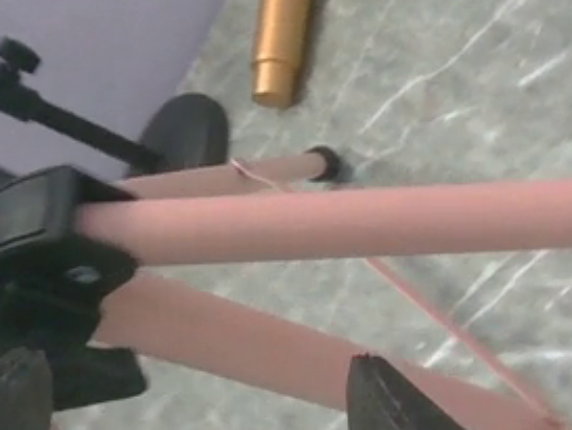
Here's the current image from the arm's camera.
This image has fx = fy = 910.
Operator: Give the pixel coordinates of any black leg collar.
Robot: x=26, y=261
